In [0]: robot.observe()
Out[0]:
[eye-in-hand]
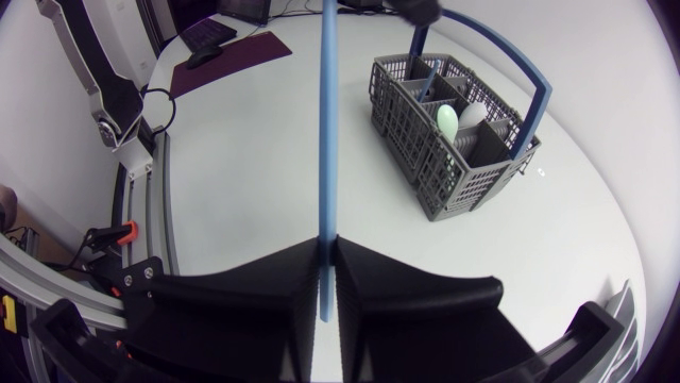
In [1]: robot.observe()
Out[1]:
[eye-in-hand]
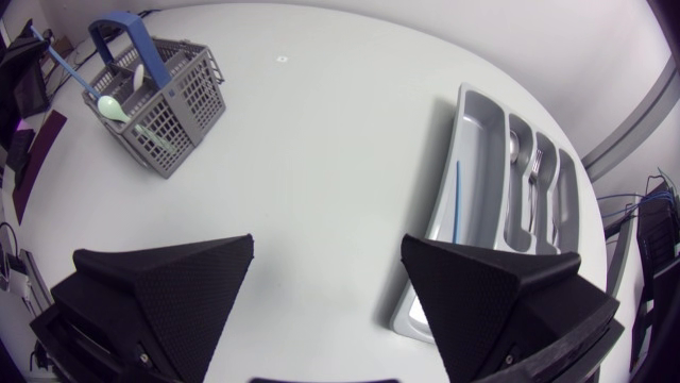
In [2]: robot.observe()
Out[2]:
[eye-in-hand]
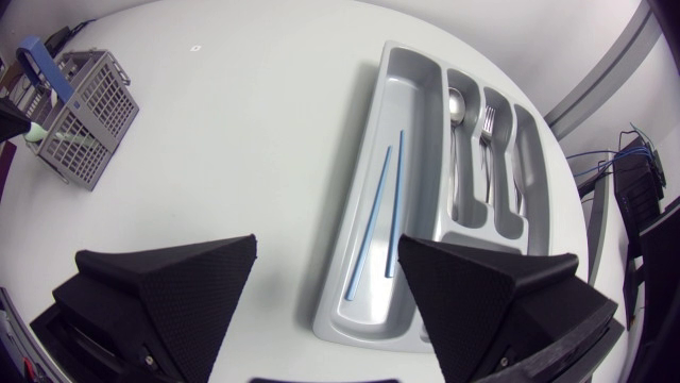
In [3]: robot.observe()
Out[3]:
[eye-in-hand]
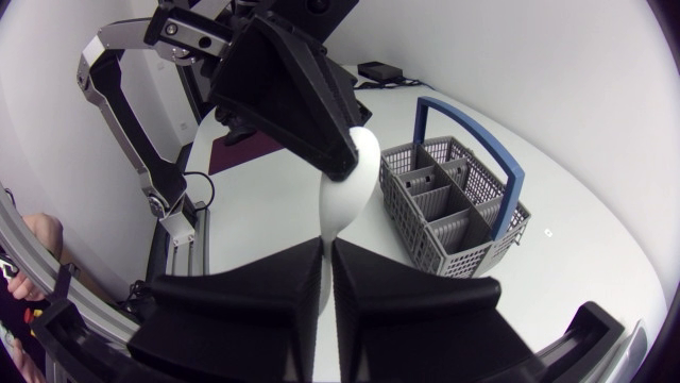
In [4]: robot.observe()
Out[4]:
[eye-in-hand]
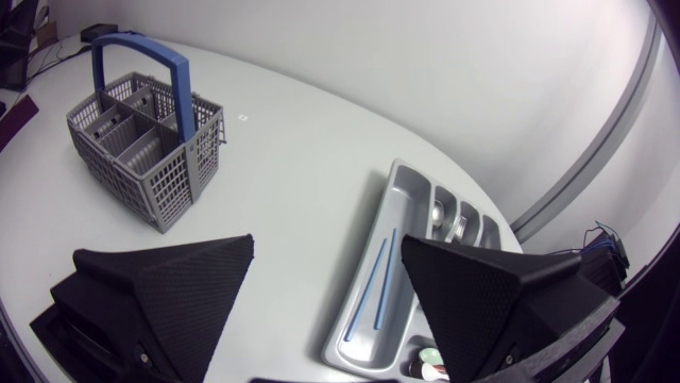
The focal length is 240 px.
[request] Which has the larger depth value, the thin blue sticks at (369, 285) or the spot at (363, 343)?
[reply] thin blue sticks at (369, 285)
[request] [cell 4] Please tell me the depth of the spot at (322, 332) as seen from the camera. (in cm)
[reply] 25.0
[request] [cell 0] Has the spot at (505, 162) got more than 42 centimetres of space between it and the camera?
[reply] no
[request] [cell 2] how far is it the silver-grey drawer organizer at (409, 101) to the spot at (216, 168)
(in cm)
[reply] 26.9
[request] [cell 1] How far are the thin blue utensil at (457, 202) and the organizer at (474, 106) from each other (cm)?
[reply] 17.1
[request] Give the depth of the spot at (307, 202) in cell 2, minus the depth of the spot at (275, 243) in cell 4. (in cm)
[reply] -6.9
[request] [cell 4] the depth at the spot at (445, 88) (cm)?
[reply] 58.0
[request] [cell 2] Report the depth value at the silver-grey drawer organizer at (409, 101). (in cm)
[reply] 32.0
